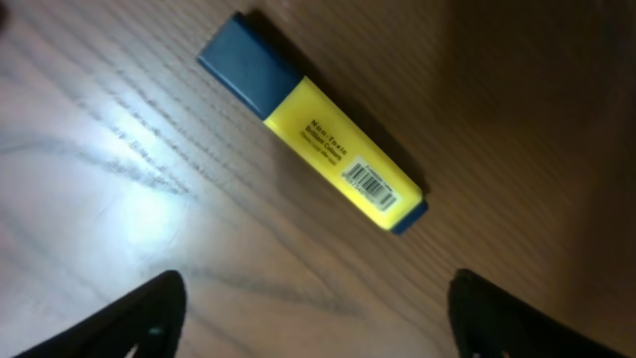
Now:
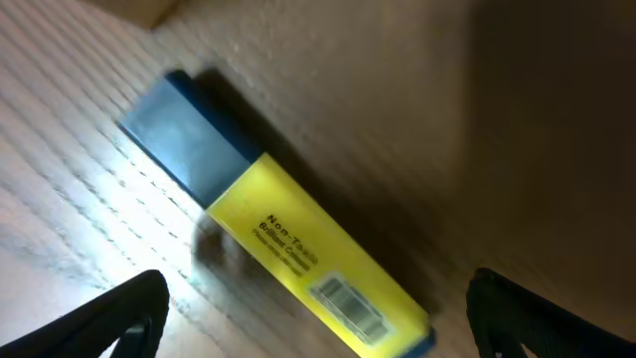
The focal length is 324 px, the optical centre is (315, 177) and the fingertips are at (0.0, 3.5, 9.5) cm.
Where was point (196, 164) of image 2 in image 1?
[256, 85]
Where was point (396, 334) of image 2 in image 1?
[401, 202]
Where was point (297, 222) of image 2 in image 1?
[332, 125]
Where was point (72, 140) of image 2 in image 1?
[145, 75]
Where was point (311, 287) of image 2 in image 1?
[342, 172]
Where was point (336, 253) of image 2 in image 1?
[359, 147]
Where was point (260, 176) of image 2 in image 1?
[304, 92]
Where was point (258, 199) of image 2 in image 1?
[304, 109]
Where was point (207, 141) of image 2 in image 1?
[264, 67]
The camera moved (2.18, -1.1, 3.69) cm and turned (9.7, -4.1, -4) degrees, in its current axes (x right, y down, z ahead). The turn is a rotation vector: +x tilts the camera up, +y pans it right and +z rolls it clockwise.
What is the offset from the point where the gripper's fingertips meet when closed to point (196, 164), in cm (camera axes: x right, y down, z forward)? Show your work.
In image 1: (256, 85)
Lens distortion: small
Without the rotation = (256, 85) rotated by (-9.7, 4.1, 4) degrees = (286, 140)
Parallax in x = 286 - 196 = 90 px
Pixels from centre = 286 - 315 = -29 px
Depth = (focal length · move right - pixels from centre · move ahead) / parallax = (324 · 2.18 - (-29) · 3.69) / 90 = (706.32 - (-107.01)) / 90 = 813.33 / 90 = 9.0 cm
Right of the camera = (x - centre x) · depth / focal length = (196 - 315) · 9.0 / 324 = -3.3 cm
Down from the camera = (y - centre y) · depth / focal length = (164 - 177) · 9.0 / 324 = -0.4 cm
From the fingertips = (right, down, depth) - fingertips = (-3.3, -0.4, 9.0) - (0.0, 3.5, 9.5) = (-3.3, -3.9, -0.5) cm
Is that point where the fingertips would close? no
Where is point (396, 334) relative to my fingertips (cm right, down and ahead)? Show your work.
In image 1: (401, 202)
Lens distortion: small
Without the rotation = (401, 202) rotated by (-9.7, 4.1, 4) degrees = (425, 267)
Parallax in y = 267 - 334 = -67 px
Pixels from centre = 267 - 177 = 90 px
Depth = (focal length · move down - pixels from centre · move ahead) / parallax = (324 · (-1.1) - 90 · 3.69) / (-67) = (-356.4 - 332.1) / (-67) = -688.5 / (-67) = 10.3 cm
Right of the camera = (x - centre x) · depth / focal length = (396 - 315) · 10.3 / 324 = 2.6 cm
Down from the camera = (y - centre y) · depth / focal length = (334 - 177) · 10.3 / 324 = 5.0 cm
From the fingertips = (right, down, depth) - fingertips = (2.6, 5.0, 10.3) - (0.0, 3.5, 9.5) = (2.6, 1.5, 0.8) cm
Is that point where the fingertips would close? maybe
